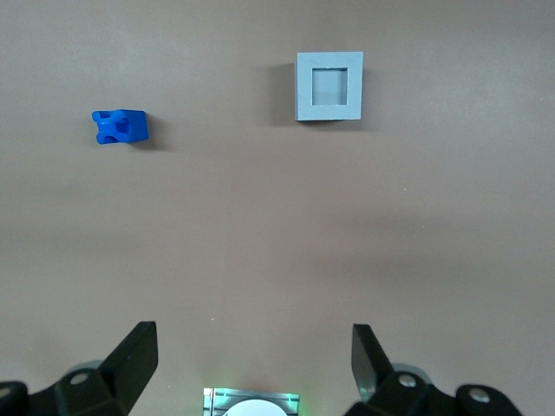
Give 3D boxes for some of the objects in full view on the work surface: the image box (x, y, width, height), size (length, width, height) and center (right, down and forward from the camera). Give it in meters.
1. blue plastic block: [92, 109, 56, 36], [0.066, 0.048, 0.065], [-0.240, -0.126, 0.516] m

